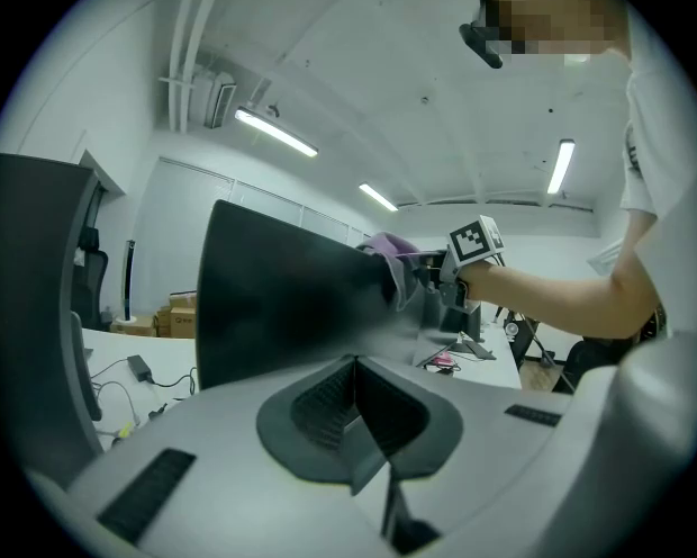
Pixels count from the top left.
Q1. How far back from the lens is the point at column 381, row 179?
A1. 370 centimeters.

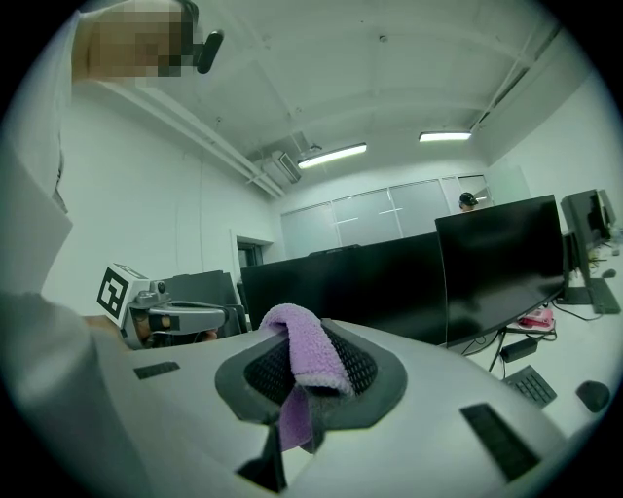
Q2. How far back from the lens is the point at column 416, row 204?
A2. 255 centimeters.

